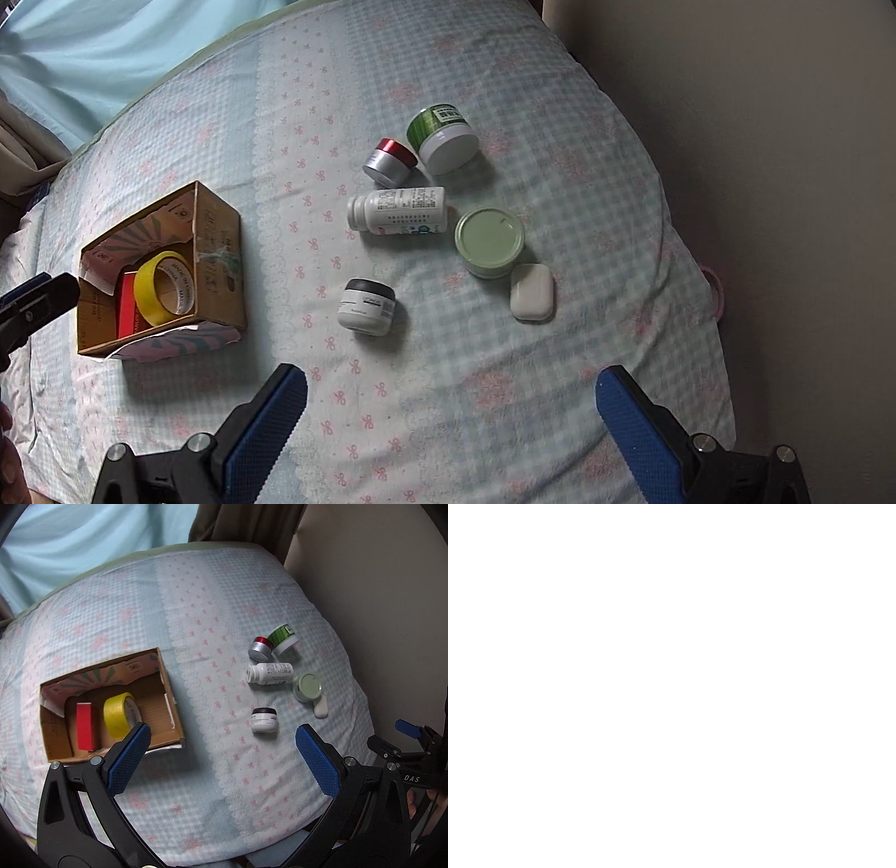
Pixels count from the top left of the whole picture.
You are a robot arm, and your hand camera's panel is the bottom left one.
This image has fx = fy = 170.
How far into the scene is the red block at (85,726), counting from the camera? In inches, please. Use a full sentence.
The red block at (85,726) lies at roughly 10.4 inches from the camera.
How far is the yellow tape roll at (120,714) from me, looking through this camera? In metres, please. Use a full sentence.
Seen from the camera, the yellow tape roll at (120,714) lies at a depth of 0.247 metres.
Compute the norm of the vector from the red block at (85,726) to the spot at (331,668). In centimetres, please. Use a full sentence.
The 3D distance between the red block at (85,726) and the spot at (331,668) comes to 65.8 centimetres.
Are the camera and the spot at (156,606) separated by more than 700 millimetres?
No
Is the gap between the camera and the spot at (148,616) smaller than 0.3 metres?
No
